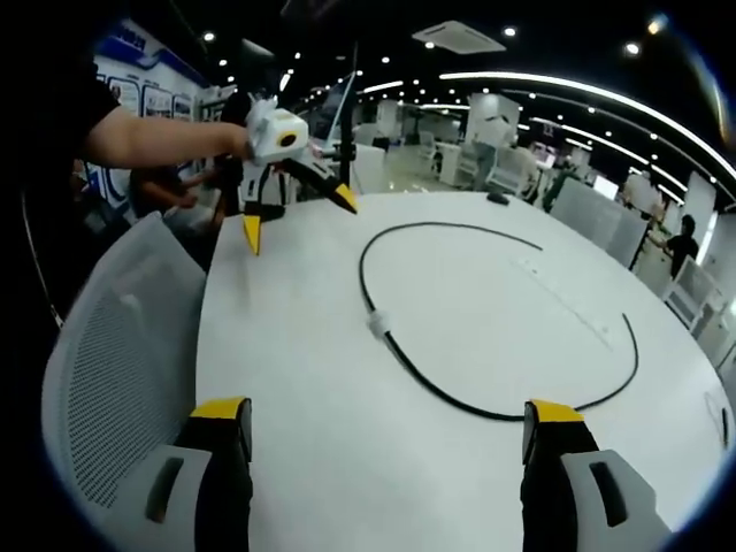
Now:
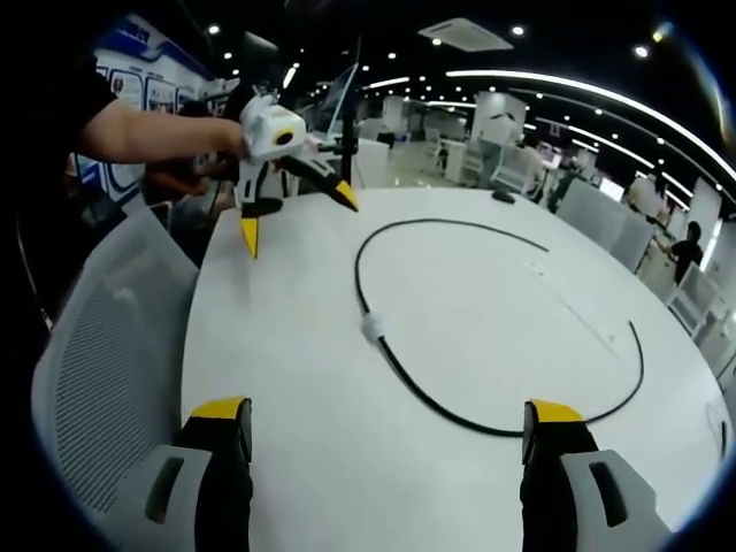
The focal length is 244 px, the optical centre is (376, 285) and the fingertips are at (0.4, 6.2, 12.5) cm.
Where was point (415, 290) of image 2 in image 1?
[417, 289]
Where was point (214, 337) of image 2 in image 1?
[222, 339]
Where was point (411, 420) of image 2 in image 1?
[416, 414]
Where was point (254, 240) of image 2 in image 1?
[256, 239]
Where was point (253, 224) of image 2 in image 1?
[255, 223]
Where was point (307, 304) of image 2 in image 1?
[314, 304]
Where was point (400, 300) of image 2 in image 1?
[404, 298]
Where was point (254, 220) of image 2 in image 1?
[257, 219]
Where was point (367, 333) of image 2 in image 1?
[374, 329]
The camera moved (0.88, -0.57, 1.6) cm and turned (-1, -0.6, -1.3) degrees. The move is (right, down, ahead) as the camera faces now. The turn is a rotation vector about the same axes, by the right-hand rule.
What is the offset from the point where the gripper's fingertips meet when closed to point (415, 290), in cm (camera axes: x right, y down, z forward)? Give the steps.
In image 1: (417, 289)
Lens distortion: small
Without the rotation = (417, 289) rotated by (1, 0.6, 1.3) degrees = (420, 286)
Disparity in x = 420 - 415 = 5 px, too small to triangulate
Depth ~ 34.3 cm
Right of the camera = (x - centre x) * depth / focal length = (415 - 376) * 34.3 / 244 = 5.5 cm
Down from the camera = (y - centre y) * depth / focal length = (290 - 285) * 34.3 / 244 = 0.7 cm
From the fingertips = (right, down, depth) - fingertips = (5.5, 0.7, 34.3) - (0.4, 6.2, 12.5) = (5.1, -5.5, 21.8) cm
If I closed now, would that point be between the fingertips? no
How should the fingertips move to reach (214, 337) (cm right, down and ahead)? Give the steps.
In image 1: (222, 339)
Lens distortion: too large to triangulate
Depth ~ 24.2 cm
Right of the camera ~ -19.6 cm
Down from the camera ~ 6.3 cm
From the fingertips = (right, down, depth) - fingertips = (-19.6, 6.3, 24.2) - (0.4, 6.2, 12.5) = (-20.0, 0.1, 11.7) cm
If I closed now, would that point be between the fingertips? no
